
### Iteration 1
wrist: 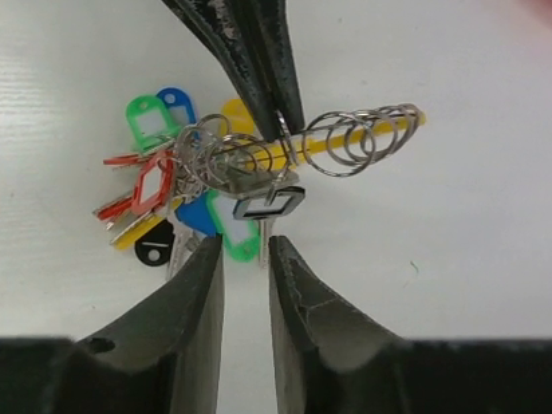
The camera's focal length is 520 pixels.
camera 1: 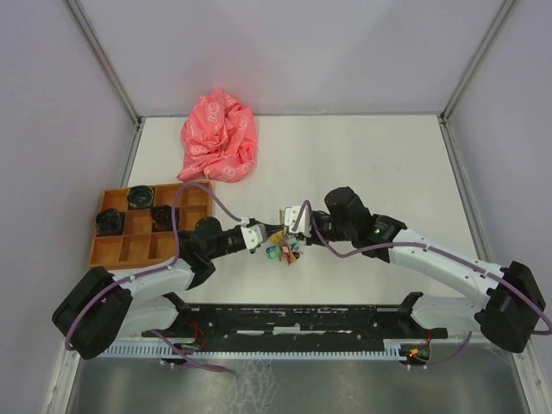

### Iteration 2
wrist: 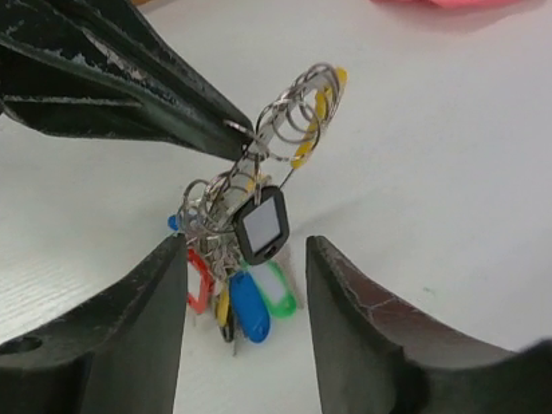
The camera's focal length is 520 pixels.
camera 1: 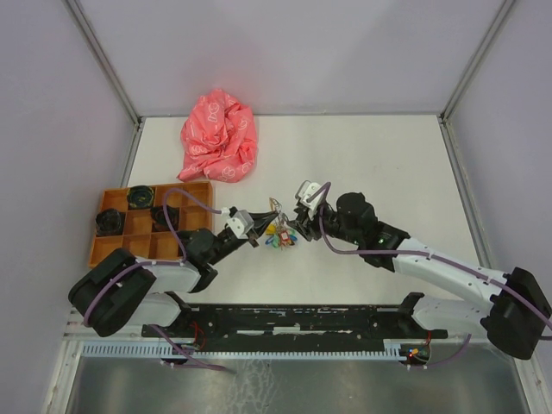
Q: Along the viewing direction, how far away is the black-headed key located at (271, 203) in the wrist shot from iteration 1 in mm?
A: 171 mm
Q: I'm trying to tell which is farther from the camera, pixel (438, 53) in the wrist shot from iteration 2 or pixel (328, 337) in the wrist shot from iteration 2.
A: pixel (438, 53) in the wrist shot from iteration 2
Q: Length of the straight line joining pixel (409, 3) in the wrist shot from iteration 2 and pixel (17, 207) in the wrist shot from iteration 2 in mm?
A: 338 mm
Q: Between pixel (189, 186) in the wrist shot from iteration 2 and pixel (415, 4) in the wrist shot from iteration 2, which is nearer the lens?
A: pixel (189, 186) in the wrist shot from iteration 2
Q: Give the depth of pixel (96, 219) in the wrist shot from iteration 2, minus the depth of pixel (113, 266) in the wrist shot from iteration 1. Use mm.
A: 53 mm
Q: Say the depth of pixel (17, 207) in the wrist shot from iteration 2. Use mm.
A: 326 mm
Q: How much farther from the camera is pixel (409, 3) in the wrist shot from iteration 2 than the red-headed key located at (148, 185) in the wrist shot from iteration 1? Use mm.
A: 211 mm
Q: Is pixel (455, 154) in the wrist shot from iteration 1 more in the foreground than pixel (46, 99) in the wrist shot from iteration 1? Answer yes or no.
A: no
